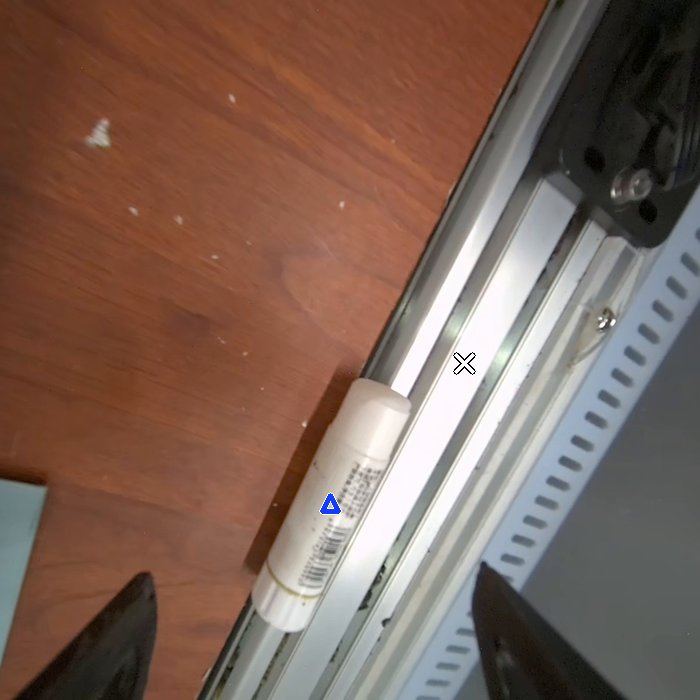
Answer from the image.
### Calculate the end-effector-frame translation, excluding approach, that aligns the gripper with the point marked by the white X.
right 6.5 cm / up 1.2 cm

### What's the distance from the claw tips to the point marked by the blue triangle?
approx. 4.9 cm

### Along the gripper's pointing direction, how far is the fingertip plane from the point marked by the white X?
approx. 8.9 cm

